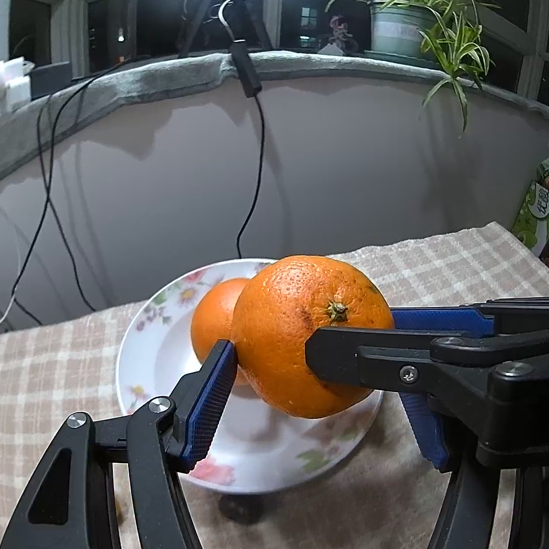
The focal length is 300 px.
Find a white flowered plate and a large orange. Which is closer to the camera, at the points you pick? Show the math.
White flowered plate: at (271, 456), depth ≈ 14.5 cm
Large orange: at (291, 333), depth ≈ 10.5 cm
Comparison: 10.5 < 14.5
Closer to the camera: large orange
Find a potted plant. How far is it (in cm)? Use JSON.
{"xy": [419, 22], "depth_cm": 33.9}
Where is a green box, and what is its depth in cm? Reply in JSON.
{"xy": [537, 210], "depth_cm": 61.8}
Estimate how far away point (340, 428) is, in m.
0.154
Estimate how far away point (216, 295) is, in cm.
17.3
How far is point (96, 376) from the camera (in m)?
0.181
